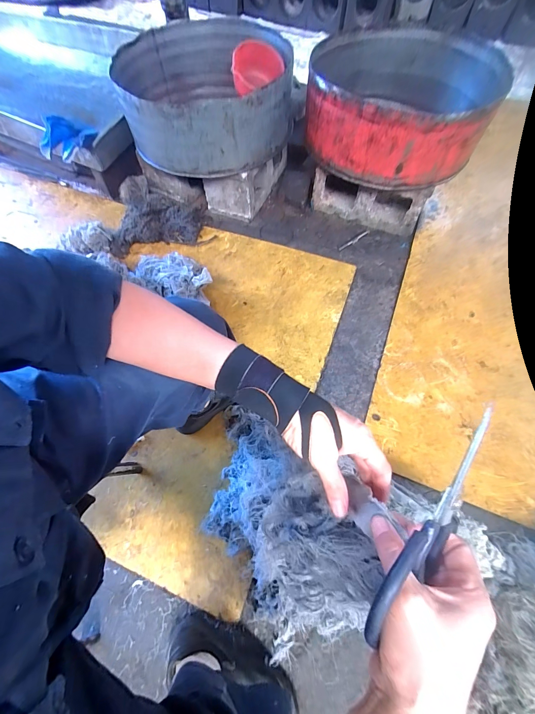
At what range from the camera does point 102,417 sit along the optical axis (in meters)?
0.359

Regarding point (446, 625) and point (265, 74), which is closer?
point (446, 625)

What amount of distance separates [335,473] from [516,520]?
696 millimetres

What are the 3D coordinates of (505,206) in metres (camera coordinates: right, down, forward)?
(0.877, -0.552, 1.083)

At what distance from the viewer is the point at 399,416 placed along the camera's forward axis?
77.3 centimetres

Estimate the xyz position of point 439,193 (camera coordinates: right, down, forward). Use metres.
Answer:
(0.648, -0.613, 1.106)

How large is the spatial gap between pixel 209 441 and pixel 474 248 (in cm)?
108.0

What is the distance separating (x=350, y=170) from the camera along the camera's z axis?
0.862 meters

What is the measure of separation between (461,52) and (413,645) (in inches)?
55.77

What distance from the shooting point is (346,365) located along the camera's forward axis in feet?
2.756

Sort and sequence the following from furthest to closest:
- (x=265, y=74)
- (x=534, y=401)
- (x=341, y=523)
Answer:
1. (x=265, y=74)
2. (x=534, y=401)
3. (x=341, y=523)

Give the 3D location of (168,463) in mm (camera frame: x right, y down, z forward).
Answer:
(-252, 272, 748)

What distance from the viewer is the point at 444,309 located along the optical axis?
0.908 m

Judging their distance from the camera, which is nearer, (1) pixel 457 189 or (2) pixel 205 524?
(2) pixel 205 524

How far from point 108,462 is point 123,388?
4.50 inches

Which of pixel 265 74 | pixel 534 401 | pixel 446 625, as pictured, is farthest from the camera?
pixel 265 74

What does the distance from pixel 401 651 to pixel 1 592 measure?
0.879ft

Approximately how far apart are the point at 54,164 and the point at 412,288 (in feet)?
4.994

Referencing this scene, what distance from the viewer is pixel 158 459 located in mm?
752

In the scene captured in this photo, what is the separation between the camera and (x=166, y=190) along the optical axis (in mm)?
1146

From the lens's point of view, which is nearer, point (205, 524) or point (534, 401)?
point (205, 524)

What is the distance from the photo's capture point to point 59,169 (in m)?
1.247

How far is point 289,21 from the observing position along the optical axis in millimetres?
1639
